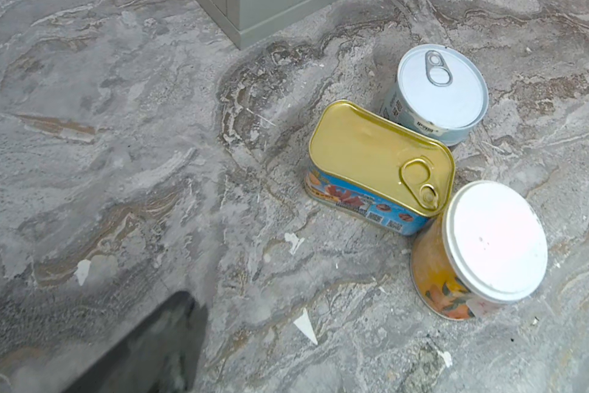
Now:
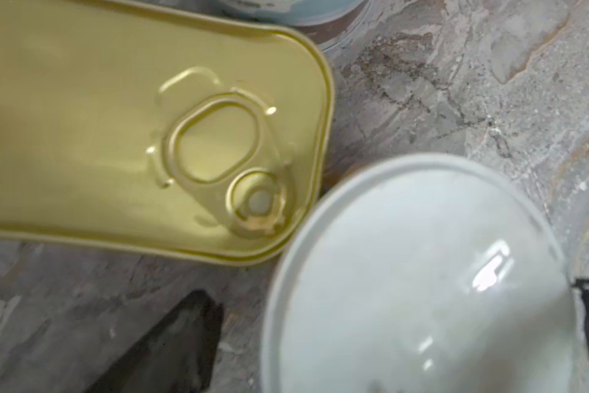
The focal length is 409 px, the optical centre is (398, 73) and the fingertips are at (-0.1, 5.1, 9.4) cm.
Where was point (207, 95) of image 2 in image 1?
[411, 158]
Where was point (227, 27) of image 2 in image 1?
[419, 138]
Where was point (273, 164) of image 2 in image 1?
[434, 185]
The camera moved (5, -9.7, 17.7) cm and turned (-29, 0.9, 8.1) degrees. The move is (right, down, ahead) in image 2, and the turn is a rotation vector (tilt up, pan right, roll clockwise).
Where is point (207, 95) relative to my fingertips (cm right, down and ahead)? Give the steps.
In image 1: (411, 158)
Lens distortion: small
With the camera's turn undone = (411, 158) rotated by (29, -0.9, -8.1) degrees = (402, -56)
Shift in x = 402 − 207 = 195 px
Pixels from centre = 402 − 398 = 4 px
Depth = (focal length × move right − pixels from centre × move ahead) ÷ shift = (409 × 5 − 4 × 17.7) ÷ 195 = (2045 − 70.8) ÷ 195 = 1974.2 ÷ 195 = 10.1 cm
Right of the camera = (x − centre x) × depth ÷ focal length = (207 − 398) × 10.1 ÷ 409 = -4.7 cm
Down from the camera = (y − centre y) × depth ÷ focal length = (95 − 73) × 10.1 ÷ 409 = 0.5 cm
Offset = (right, down, depth) − fingertips = (-4.7, 0.5, 10.1) − (-0.1, 5.1, 9.4) = (-4.6, -4.6, 0.7) cm
Between the fingers? no
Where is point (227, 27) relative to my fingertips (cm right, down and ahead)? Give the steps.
In image 1: (419, 138)
Lens distortion: small
With the camera's turn undone = (419, 138) rotated by (29, -0.9, -8.1) degrees = (407, -78)
Shift in x = 407 − 227 = 180 px
Pixels from centre = 407 − 398 = 9 px
Depth = (focal length × move right − pixels from centre × move ahead) ÷ shift = (409 × 5 − 9 × 17.7) ÷ 180 = (2045 − 159.3) ÷ 180 = 1885.7 ÷ 180 = 10.5 cm
Right of the camera = (x − centre x) × depth ÷ focal length = (227 − 398) × 10.5 ÷ 409 = -4.4 cm
Down from the camera = (y − centre y) × depth ÷ focal length = (27 − 73) × 10.5 ÷ 409 = -1.2 cm
Offset = (right, down, depth) − fingertips = (-4.4, -1.2, 10.5) − (-0.1, 5.1, 9.4) = (-4.3, -6.3, 1.1) cm
Between the fingers? no
